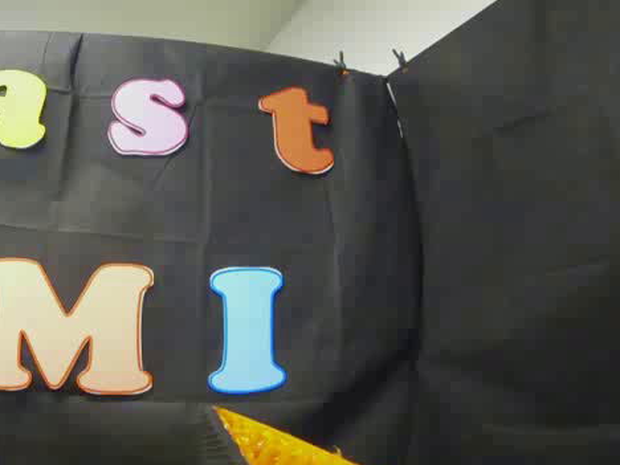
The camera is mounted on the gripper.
Estimate the distance from the camera to the surface at (x=305, y=40). -> 2615 mm
Estimate the camera's range to the surface at (x=228, y=225). -> 970 mm
Does the surface at (x=327, y=398) appear closer to the camera than the surface at (x=339, y=92) in this picture? Reply YES or NO. -> YES
